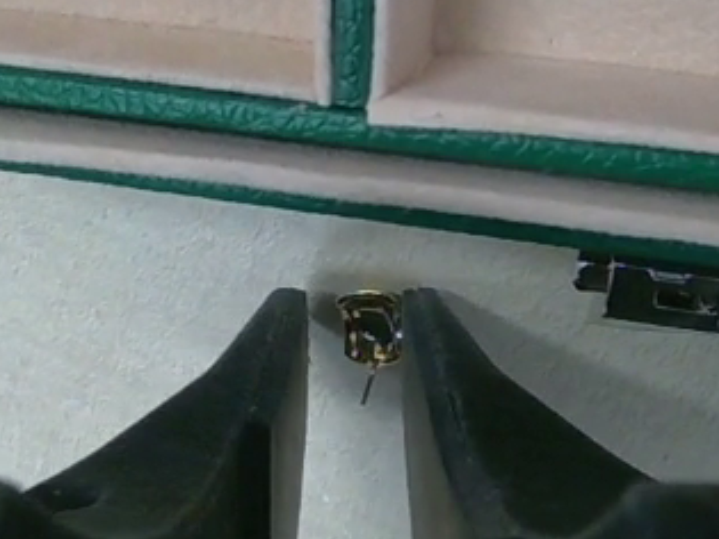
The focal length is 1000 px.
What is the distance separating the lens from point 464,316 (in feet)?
0.498

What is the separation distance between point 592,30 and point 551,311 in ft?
0.209

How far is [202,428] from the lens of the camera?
9.3 centimetres

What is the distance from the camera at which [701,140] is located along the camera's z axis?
74mm

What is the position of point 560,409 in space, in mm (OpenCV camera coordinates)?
(31, 21, 153)

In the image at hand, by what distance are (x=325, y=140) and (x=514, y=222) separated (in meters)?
0.017

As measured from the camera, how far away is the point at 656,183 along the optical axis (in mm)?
78

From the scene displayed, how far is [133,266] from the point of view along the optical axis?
16.3cm

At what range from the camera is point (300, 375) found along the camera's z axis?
0.413 feet

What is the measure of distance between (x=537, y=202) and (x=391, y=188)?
12 millimetres

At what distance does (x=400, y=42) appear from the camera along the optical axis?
82mm

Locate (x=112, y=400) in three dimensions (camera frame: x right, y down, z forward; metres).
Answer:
(-0.043, 0.023, 0.175)

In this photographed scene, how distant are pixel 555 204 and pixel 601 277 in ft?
0.043

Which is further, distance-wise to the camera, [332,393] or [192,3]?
[332,393]

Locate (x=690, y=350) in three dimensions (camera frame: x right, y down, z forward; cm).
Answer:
(4.8, 1.2, 14.5)

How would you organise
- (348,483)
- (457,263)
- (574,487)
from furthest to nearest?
(348,483), (457,263), (574,487)

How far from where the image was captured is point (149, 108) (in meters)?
0.086

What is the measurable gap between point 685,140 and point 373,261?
0.266ft

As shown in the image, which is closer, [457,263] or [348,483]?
[457,263]

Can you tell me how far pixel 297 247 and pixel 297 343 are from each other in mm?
34

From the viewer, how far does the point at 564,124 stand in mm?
77

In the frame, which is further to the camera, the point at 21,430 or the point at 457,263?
the point at 21,430

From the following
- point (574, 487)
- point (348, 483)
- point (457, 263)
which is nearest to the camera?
point (574, 487)
